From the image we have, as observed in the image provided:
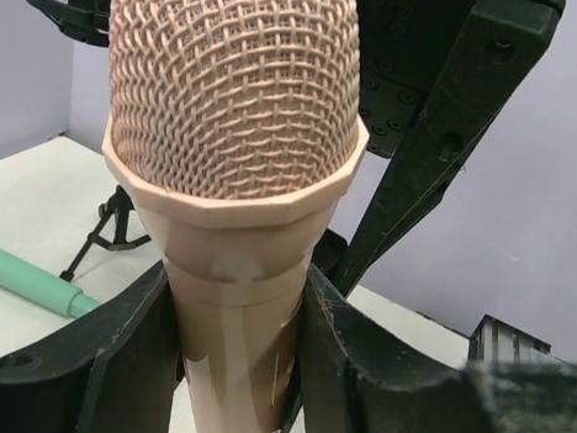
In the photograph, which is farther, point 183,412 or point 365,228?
point 183,412

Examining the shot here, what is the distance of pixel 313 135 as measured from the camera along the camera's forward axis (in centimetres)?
7.7

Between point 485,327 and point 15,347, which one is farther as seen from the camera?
point 485,327

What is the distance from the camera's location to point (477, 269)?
68.4cm

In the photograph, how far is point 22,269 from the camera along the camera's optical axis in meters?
0.489

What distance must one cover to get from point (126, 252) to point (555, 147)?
0.537 meters

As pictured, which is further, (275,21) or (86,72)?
(86,72)

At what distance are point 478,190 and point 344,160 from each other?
23.71 inches

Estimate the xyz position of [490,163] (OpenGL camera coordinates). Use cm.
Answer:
(25.1, 6.6, -62.1)

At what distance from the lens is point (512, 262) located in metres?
0.665

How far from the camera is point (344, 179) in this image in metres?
0.084

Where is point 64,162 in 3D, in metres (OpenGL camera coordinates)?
(-0.347, 0.084, -0.726)

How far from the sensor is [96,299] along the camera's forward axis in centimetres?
52.8

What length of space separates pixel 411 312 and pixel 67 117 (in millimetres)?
640

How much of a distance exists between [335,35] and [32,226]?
616mm

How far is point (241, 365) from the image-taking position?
0.118m

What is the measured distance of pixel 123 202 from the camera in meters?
0.541

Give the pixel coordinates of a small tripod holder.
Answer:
(105, 228)
